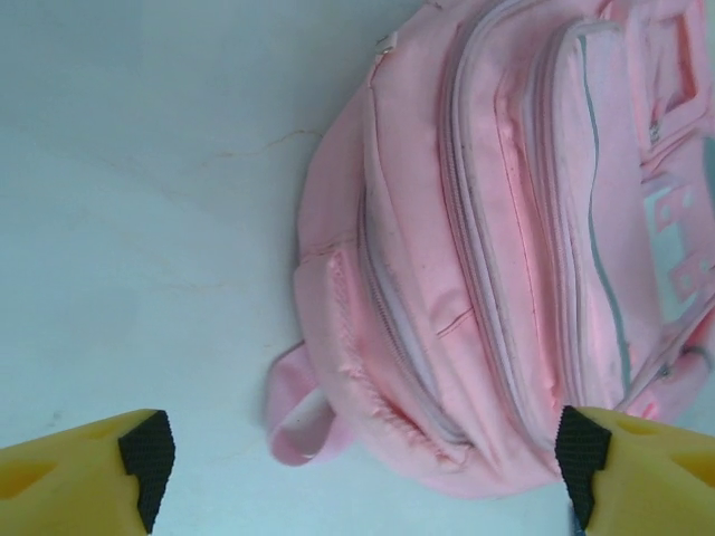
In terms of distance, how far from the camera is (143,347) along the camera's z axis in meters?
0.212

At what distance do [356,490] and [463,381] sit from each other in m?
0.108

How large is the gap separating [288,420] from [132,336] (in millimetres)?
94

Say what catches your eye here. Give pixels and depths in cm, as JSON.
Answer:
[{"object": "student bag", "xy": [504, 257], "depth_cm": 20.4}, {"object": "bare worktop", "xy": [144, 223], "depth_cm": 21.7}]

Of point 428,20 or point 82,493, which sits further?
point 428,20

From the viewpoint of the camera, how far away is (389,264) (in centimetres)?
19.9

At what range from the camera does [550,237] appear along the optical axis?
20.8cm

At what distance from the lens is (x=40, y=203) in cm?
19.6

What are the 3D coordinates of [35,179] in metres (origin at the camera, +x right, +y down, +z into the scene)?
(-0.146, -0.040, 0.196)

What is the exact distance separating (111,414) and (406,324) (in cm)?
14.4

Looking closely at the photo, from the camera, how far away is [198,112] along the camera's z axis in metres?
0.234

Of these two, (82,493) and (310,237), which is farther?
(310,237)

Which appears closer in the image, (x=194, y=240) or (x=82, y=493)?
(x=82, y=493)

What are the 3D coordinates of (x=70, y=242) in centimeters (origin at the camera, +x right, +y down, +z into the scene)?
(-13.2, -1.1, 20.1)

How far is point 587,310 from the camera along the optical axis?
220 mm

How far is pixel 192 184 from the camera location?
9.04 inches

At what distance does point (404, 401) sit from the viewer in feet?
0.720

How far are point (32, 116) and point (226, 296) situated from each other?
0.393ft
